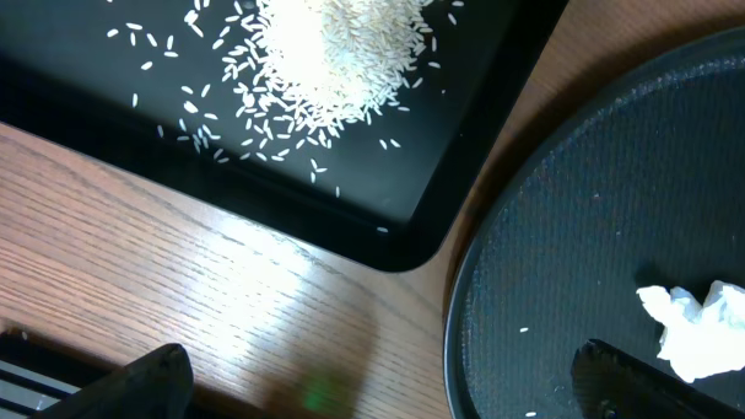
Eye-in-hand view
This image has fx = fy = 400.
Operator: Which of the shallow black tray at x=65, y=73 and the tissue sits nearer to my fingertips?
Robot: shallow black tray
Operator: How far does the hand have to reach forward to get level with the round tray at x=632, y=208 in cm? Roughly is fine. Digits only.
Robot: 15
Operator: What is the lateral distance, with direction, from the gripper tips to the round tray at x=632, y=208 in cm? Roughly is fine.
Robot: right 15
